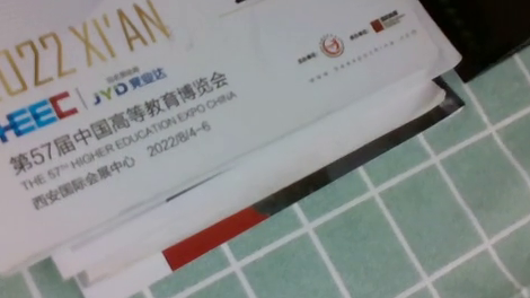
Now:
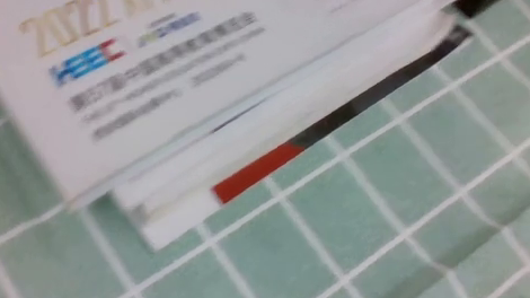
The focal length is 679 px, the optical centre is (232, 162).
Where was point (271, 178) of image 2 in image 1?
[228, 246]
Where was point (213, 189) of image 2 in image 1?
[165, 251]
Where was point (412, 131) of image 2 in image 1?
[386, 207]
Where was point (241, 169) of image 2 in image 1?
[197, 233]
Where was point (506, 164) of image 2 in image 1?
[480, 253]
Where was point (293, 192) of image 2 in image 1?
[251, 263]
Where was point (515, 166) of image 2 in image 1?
[489, 257]
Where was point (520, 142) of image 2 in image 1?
[499, 231]
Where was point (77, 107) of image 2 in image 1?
[18, 169]
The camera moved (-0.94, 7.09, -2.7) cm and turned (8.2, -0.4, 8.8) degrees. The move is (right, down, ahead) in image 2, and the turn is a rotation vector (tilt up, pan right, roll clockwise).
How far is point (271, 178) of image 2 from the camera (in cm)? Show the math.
In image 1: (228, 246)
Lens distortion: small
Without the rotation = (228, 246) rotated by (-8.2, 0.4, -8.8) degrees = (254, 346)
Shift in y = 346 - 178 = 168 px
Pixels from centre = 346 - 162 = 184 px
Depth = (focal length · move down - pixels from centre · move ahead) / shift = (679 · 7.09 - 184 · (-2.7)) / 168 = (4814.11 - (-496.8)) / 168 = 5310.91 / 168 = 31.6 cm
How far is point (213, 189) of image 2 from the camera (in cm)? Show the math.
In image 1: (165, 251)
Lens distortion: small
Without the rotation = (165, 251) rotated by (-8.2, 0.4, -8.8) degrees = (190, 361)
Shift in y = 361 - 189 = 172 px
Pixels from centre = 361 - 162 = 199 px
Depth = (focal length · move down - pixels from centre · move ahead) / shift = (679 · 7.09 - 199 · (-2.7)) / 172 = (4814.11 - (-537.3)) / 172 = 5351.41 / 172 = 31.1 cm
